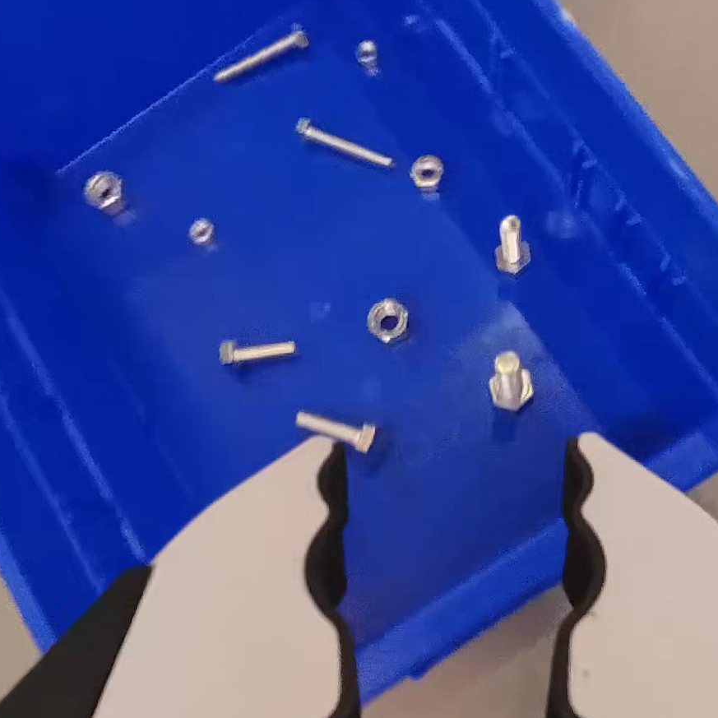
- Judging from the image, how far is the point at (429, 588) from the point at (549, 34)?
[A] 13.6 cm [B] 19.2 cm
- [B] 19.2 cm
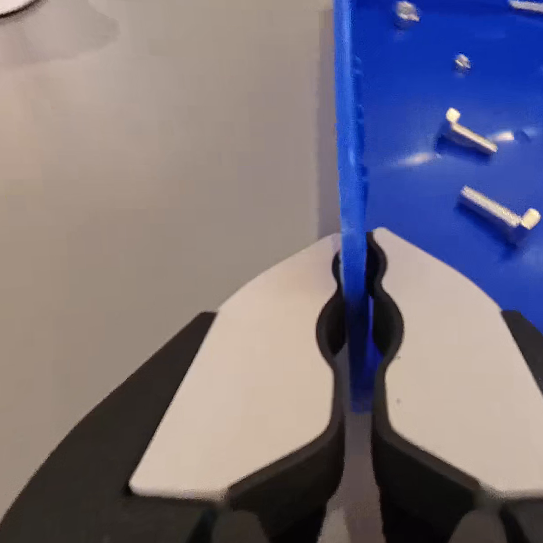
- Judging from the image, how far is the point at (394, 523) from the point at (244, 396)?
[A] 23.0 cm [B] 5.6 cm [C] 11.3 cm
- [C] 11.3 cm
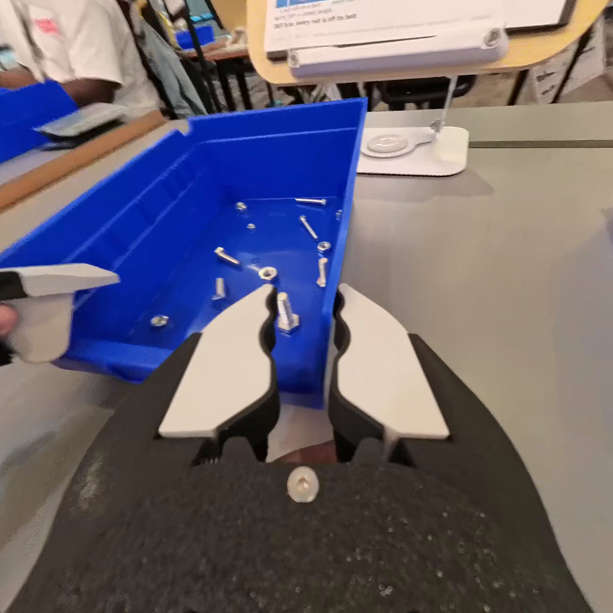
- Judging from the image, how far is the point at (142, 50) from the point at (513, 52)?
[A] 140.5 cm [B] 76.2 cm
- [A] 140.5 cm
